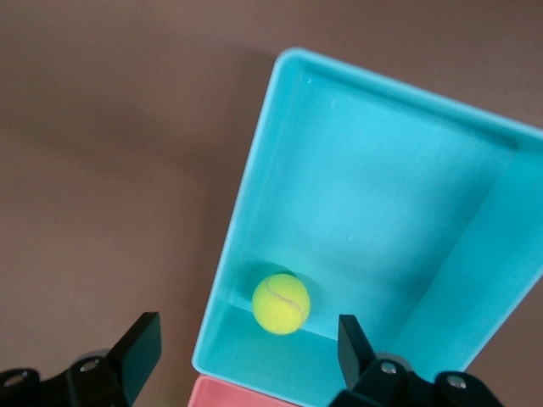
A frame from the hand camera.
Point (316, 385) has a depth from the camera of 34.9 centimeters.
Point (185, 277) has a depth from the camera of 41.4 centimeters.
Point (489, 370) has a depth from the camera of 40.2 centimeters.
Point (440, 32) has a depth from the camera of 27.2 centimeters.
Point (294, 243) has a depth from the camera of 37.2 centimeters.
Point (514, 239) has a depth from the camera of 27.3 centimeters.
